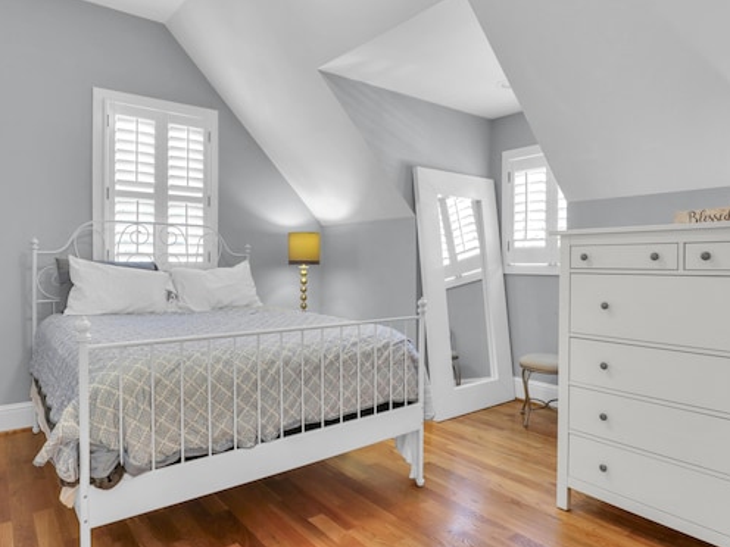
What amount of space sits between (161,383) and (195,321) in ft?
3.79

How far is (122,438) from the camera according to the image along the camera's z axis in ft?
5.16

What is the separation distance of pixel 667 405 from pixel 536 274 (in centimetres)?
197

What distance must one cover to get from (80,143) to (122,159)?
277 millimetres

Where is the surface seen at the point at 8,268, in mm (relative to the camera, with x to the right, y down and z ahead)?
(-2259, -32, 3051)

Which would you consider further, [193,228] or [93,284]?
[193,228]

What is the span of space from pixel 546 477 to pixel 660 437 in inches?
30.1

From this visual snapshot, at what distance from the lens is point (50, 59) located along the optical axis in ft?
10.5

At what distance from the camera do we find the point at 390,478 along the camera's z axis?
2492mm

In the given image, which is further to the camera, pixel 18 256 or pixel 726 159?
pixel 18 256

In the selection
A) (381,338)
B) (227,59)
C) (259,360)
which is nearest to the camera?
(259,360)

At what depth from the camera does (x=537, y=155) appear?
3.75 m

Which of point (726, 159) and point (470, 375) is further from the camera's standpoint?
point (470, 375)

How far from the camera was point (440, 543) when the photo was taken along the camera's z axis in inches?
75.4

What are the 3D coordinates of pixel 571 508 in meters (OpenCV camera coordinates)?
(0.92, 1.04, 2.22)

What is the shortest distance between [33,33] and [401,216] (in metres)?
2.73

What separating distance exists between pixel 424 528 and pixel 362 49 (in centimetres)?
247

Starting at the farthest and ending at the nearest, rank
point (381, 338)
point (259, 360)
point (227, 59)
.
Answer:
1. point (227, 59)
2. point (381, 338)
3. point (259, 360)

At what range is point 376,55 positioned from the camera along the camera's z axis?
2890 mm

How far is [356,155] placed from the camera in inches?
137

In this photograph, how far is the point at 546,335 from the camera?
375 cm

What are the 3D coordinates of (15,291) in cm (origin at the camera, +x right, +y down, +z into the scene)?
(-223, 12, 307)

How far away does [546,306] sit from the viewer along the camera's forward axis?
3744 millimetres
